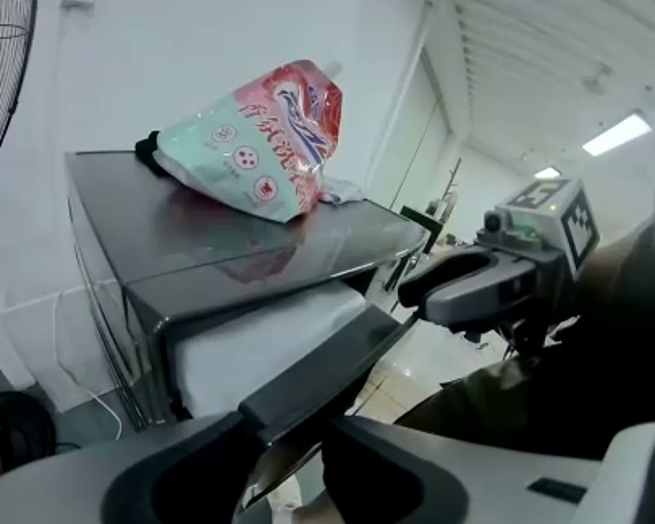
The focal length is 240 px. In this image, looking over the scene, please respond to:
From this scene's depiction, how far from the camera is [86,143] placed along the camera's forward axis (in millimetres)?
432

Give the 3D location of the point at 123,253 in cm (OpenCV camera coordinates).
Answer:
(-11.2, -0.9, 10.7)

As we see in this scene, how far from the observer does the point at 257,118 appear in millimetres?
222

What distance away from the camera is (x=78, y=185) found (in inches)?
6.37

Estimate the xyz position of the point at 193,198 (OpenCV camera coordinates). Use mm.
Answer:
(-138, -71, 230)

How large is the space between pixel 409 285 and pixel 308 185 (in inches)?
5.95

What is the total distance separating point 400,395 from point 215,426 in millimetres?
2068

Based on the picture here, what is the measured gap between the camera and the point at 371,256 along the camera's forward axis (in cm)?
23.8

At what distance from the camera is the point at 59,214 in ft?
1.294

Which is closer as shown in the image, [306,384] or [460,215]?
[306,384]

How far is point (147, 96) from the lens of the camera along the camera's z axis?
52.4 centimetres

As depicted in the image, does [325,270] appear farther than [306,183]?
No

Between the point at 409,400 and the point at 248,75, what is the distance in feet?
7.362

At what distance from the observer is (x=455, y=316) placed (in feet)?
0.586

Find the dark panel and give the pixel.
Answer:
[324,363]

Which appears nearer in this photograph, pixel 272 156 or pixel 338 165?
pixel 272 156

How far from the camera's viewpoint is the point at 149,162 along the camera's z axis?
12.56 inches

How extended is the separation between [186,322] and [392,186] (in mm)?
3281
